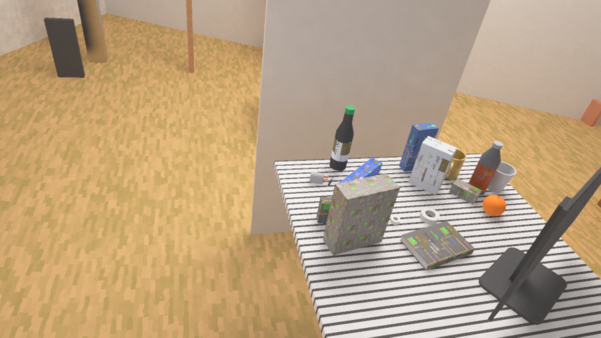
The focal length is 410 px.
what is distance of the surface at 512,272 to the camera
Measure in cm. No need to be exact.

Approx. 113 centimetres

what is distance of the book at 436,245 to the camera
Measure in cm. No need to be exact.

Approx. 117 centimetres

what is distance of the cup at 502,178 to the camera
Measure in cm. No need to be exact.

Approx. 139 centimetres

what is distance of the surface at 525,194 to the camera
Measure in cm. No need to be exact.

Approx. 260 centimetres

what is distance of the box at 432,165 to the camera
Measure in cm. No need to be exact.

Approx. 134 centimetres

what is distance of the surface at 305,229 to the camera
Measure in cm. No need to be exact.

Approx. 118 centimetres

